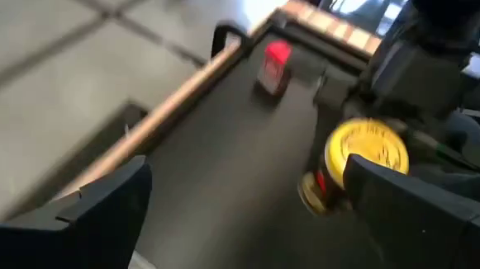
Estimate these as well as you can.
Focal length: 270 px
which way to nudge the arm for the yellow lid, left or right
Right.
How far away does the yellow lid sit from the point where this was shot?
About 7.1 inches.
